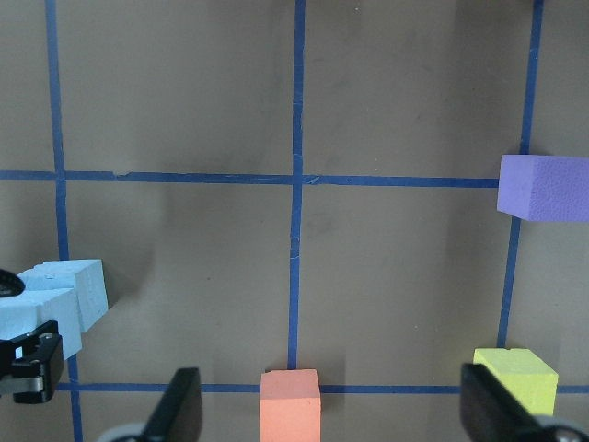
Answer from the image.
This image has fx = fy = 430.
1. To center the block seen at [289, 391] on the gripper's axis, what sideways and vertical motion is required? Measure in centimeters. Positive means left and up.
+2, -15
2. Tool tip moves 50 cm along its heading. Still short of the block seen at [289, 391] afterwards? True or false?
False
